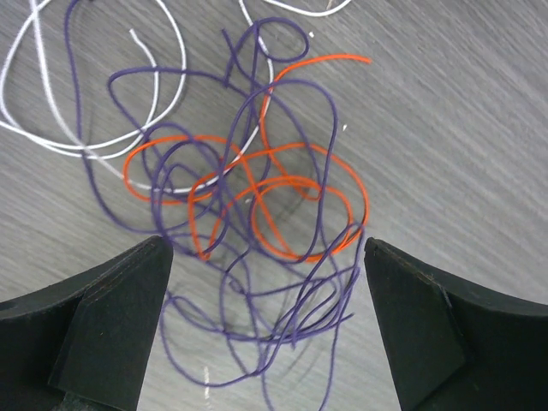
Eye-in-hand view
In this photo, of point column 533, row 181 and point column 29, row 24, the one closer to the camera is point column 29, row 24.
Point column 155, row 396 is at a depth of 8.5 inches.
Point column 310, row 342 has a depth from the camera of 8.9 inches.
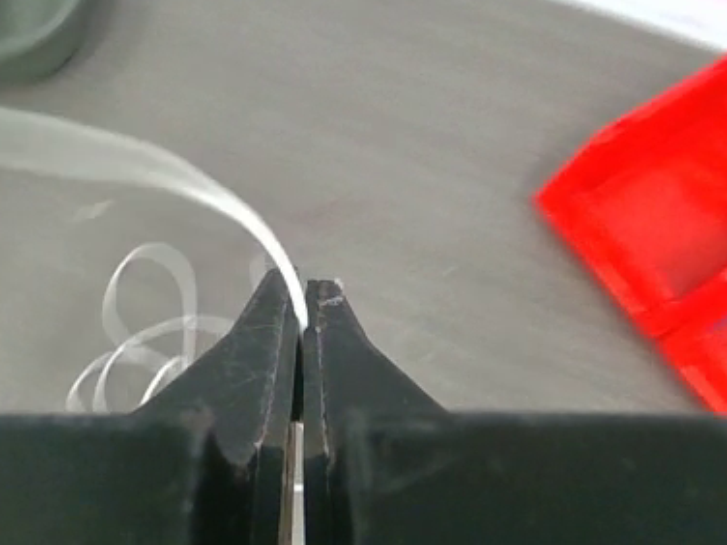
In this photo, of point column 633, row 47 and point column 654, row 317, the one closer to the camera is point column 654, row 317.
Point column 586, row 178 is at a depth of 20.4 inches.
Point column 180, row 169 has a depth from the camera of 21.4 inches.
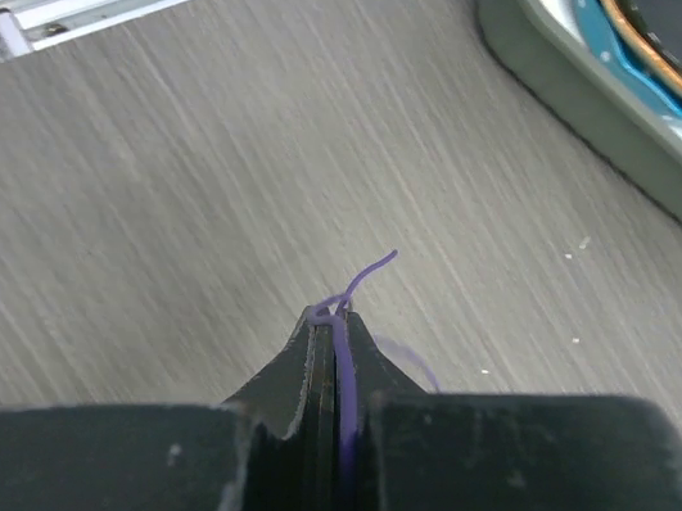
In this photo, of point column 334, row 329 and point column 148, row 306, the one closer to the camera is point column 334, row 329.
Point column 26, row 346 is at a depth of 8.9 inches.
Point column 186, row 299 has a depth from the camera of 9.9 inches.
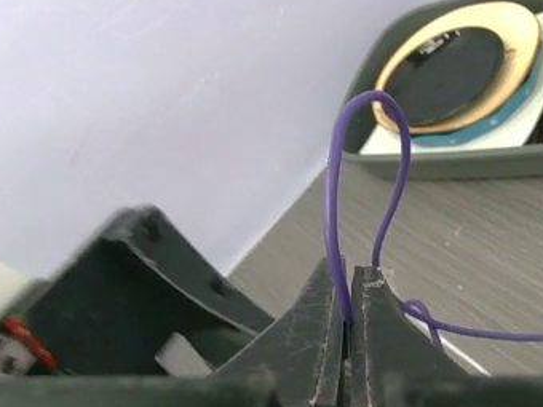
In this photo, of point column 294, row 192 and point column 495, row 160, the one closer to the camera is point column 495, row 160.
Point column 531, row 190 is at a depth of 23.2 inches.
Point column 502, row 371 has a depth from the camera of 19.7 inches.
